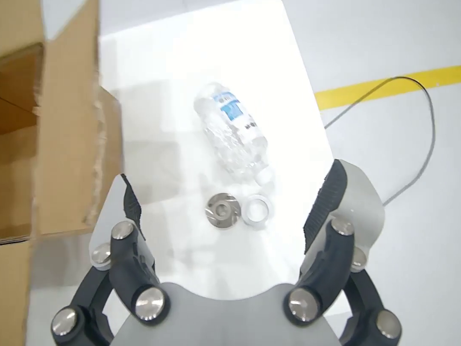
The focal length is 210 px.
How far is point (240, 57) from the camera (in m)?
0.396
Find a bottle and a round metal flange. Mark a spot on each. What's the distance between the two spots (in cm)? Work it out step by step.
Bottle: at (240, 145), depth ≈ 32.9 cm
Round metal flange: at (223, 210), depth ≈ 33.0 cm
Difference across the image ≈ 10.4 cm
Depth difference = 33.0 - 32.9 = 0.1 cm
Total distance = sqrt(difference across the image^2 + depth difference^2) = sqrt(10.4^2 + 0.1^2) = 10.4 cm
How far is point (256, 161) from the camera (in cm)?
33.5
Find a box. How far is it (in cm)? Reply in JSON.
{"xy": [45, 137], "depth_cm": 20.5}
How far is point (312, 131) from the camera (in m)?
0.355
